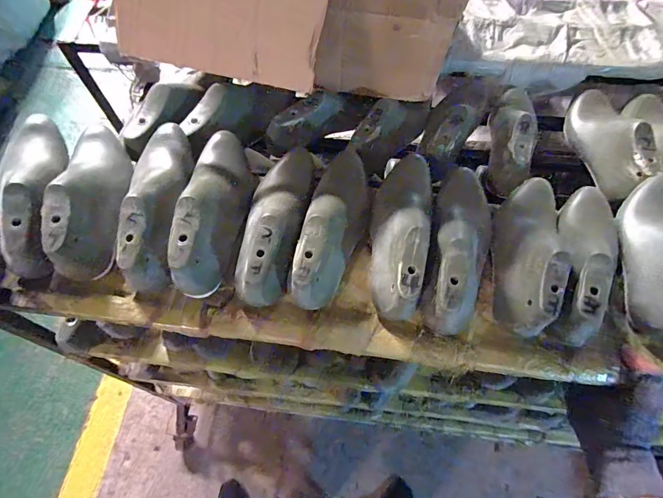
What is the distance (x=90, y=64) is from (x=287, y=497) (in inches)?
52.89

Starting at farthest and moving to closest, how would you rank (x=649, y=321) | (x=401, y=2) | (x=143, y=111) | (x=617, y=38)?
(x=617, y=38)
(x=143, y=111)
(x=401, y=2)
(x=649, y=321)

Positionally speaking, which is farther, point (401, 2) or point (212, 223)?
point (401, 2)

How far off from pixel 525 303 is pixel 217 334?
34.0cm

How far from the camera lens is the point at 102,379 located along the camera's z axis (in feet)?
4.527

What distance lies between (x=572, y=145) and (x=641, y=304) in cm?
33.2

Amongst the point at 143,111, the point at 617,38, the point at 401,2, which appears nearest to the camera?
the point at 401,2

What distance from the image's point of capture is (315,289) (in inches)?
16.26

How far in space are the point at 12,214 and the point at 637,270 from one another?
725 millimetres

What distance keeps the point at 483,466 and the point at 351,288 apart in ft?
3.812

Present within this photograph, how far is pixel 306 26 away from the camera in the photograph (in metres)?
0.444

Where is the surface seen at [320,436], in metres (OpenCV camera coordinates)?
(-0.038, 0.638, 1.318)

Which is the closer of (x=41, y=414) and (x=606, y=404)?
(x=606, y=404)

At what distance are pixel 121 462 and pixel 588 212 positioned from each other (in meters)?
1.475

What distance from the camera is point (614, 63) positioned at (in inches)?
27.31

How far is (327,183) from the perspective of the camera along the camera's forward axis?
1.686 ft

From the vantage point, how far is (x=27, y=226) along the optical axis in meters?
0.402

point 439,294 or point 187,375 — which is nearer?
point 439,294

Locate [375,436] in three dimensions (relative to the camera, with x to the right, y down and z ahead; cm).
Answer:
(15.0, 63.8, 131.9)

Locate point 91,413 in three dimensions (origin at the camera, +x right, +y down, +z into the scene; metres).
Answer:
(-0.830, 0.563, 1.323)

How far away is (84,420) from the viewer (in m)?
1.329

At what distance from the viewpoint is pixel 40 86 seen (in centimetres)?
191.2

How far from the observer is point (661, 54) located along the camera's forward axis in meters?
0.691
